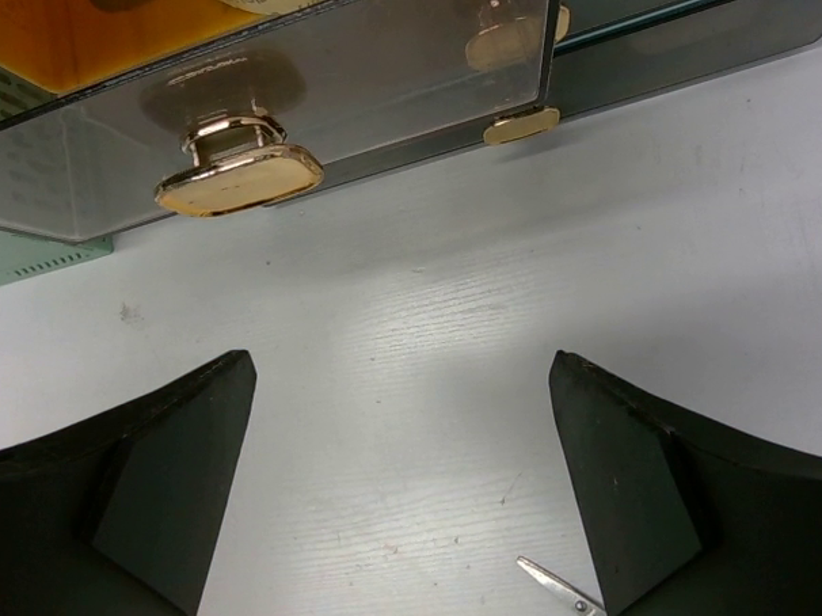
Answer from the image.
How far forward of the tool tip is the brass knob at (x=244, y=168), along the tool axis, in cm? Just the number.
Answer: 1.5
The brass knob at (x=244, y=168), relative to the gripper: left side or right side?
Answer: left
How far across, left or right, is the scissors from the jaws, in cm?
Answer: 9.1 right
